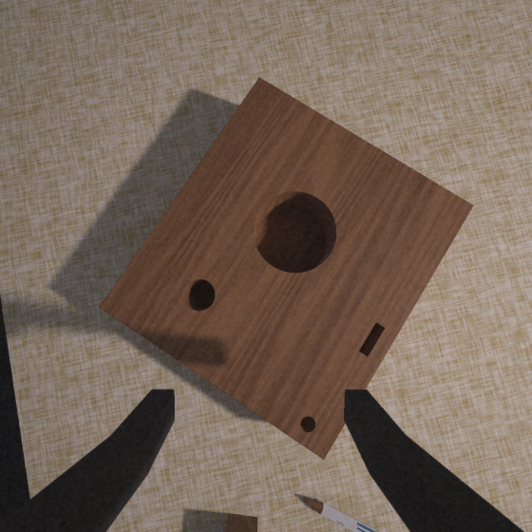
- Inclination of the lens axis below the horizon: 84 deg
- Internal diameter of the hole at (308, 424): 0.8 cm
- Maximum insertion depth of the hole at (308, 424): 0.6 cm
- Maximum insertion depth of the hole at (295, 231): 3.0 cm
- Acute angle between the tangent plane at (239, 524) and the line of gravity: 0 deg
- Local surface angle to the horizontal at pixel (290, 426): 0 deg
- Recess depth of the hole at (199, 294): 2.1 cm
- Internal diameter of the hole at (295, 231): 4.8 cm
